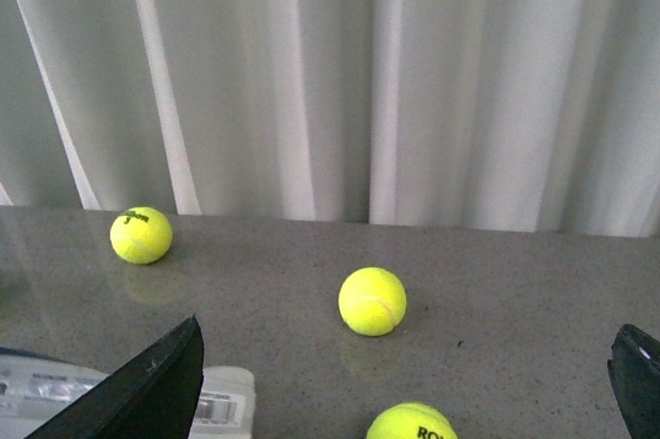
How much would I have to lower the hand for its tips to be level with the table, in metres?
About 0.276 m

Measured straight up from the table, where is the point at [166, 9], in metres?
About 0.282 m

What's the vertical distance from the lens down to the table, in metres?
About 0.345 m

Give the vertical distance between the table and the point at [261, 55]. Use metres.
About 0.228 m

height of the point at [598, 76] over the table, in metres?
About 0.208 m

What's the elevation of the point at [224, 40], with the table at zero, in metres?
About 0.245 m

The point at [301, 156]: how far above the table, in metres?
About 0.103 m

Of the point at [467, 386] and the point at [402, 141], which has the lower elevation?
The point at [467, 386]

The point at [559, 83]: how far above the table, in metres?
About 0.211 m

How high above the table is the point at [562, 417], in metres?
About 0.000 m

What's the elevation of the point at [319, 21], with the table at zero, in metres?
About 0.270 m

